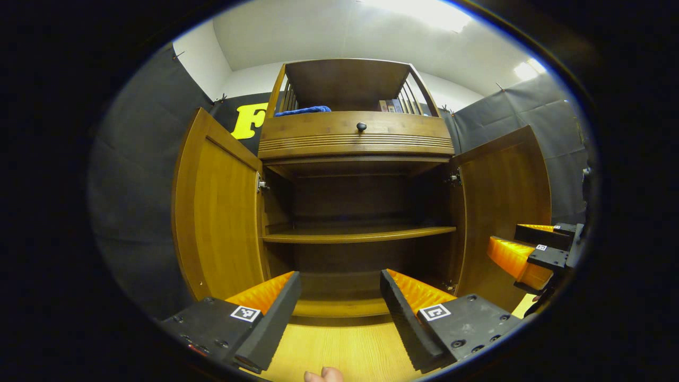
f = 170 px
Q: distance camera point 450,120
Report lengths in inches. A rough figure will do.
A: 41
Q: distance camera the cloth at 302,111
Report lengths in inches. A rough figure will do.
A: 19
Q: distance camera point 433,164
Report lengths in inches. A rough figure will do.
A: 19
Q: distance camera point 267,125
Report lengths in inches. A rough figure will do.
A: 17
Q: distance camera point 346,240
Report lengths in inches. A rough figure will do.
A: 15
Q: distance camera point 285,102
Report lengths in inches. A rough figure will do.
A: 24
